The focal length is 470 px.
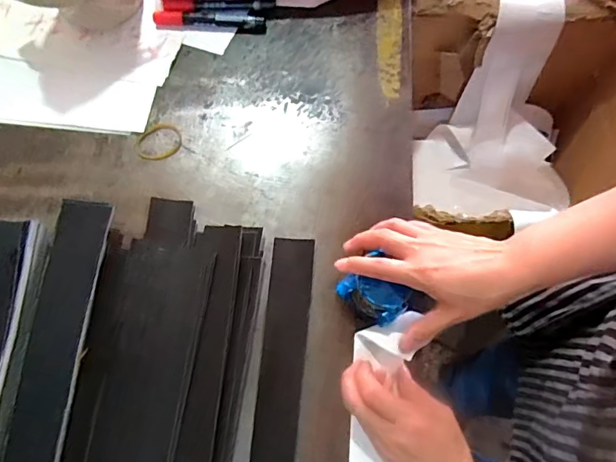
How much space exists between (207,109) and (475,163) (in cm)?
78.7

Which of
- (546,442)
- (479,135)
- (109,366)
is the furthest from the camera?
(479,135)

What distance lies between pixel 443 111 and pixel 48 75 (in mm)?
904

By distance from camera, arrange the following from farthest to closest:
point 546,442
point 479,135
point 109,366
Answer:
point 479,135
point 546,442
point 109,366

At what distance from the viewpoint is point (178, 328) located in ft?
1.634

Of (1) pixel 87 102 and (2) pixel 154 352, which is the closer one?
(2) pixel 154 352

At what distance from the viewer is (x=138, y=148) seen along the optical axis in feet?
1.744

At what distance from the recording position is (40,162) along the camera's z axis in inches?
20.74

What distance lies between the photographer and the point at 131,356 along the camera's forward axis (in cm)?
48.5

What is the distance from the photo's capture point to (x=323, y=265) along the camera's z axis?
0.489 metres

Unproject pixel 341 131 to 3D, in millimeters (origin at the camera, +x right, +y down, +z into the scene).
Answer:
(39, -114, 539)

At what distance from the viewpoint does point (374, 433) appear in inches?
16.25

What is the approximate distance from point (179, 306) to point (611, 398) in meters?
0.405

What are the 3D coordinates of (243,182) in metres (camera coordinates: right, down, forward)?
(-0.072, -0.053, 0.521)

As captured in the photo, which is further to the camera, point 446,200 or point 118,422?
point 446,200

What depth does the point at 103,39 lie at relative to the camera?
0.573 m

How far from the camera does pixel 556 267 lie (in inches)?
14.81

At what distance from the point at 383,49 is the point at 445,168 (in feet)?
2.041

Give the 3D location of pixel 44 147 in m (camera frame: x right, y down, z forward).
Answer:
(-0.299, -0.094, 0.533)

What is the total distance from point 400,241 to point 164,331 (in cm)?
26.3

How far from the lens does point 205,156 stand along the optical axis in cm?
53.2

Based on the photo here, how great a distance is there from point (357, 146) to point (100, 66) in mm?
324

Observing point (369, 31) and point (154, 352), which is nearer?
point (154, 352)
